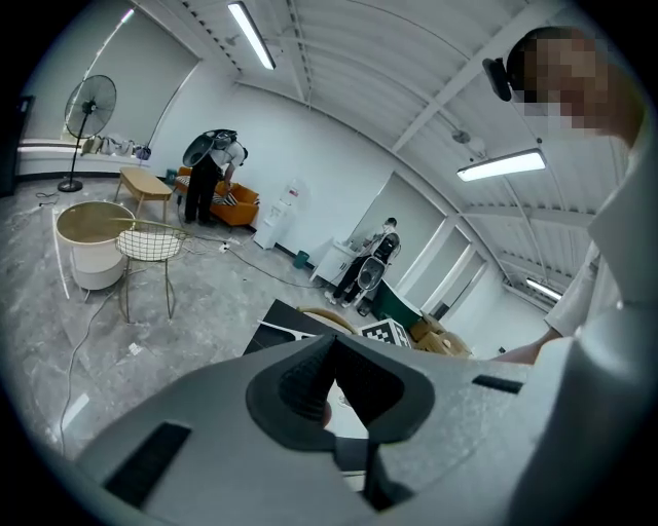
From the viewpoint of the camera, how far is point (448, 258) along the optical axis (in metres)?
3.00

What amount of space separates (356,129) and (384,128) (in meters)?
0.54

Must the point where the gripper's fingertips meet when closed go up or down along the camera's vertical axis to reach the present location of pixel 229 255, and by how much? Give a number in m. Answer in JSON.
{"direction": "up", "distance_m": 0.096}

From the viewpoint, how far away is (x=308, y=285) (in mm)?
2385

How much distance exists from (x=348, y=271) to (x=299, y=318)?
179.5 cm

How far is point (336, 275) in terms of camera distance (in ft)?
8.31

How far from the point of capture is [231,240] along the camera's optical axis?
6.752 feet

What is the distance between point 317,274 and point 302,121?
2815 mm

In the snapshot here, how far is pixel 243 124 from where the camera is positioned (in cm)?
222.1

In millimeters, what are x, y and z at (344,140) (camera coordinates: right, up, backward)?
(236, 2128, -2380)

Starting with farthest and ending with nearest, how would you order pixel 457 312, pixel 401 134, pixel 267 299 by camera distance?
pixel 457 312, pixel 401 134, pixel 267 299

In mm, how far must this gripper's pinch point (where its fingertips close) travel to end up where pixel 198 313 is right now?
1358

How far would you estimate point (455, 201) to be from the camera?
2.40 m

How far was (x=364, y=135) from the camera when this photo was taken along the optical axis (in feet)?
7.70

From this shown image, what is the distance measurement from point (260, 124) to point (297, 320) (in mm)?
3495

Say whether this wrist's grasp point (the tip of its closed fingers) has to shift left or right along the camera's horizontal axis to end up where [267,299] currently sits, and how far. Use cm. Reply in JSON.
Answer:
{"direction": "left", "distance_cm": 69.8}

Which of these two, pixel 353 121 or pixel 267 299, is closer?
pixel 267 299

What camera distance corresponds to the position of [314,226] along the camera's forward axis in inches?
109.76

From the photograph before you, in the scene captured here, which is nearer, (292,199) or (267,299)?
(267,299)

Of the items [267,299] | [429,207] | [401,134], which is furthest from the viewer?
[429,207]

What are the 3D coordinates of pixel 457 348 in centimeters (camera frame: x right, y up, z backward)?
(225.0, -162.7, -210.0)

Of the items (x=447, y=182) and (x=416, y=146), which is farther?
(x=447, y=182)

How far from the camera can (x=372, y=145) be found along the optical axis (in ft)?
7.86

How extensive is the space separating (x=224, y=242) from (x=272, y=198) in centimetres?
123.3

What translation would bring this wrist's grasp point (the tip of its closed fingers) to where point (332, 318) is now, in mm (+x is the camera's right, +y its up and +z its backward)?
(-3, -279, -707)

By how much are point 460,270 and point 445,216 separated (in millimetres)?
1292

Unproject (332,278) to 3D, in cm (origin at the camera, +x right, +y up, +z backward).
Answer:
(1.4, -33.7, -254.8)
